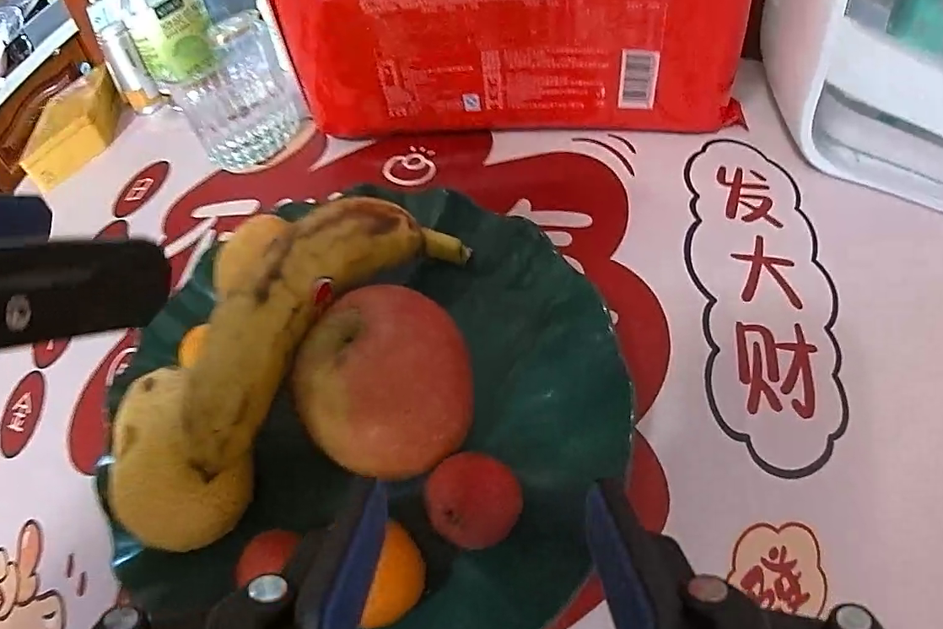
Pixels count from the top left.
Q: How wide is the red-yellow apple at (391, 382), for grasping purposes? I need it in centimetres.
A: 6.2
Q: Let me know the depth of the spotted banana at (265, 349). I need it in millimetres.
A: 157
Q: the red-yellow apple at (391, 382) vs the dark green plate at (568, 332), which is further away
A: dark green plate
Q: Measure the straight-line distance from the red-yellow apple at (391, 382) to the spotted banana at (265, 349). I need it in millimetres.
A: 44
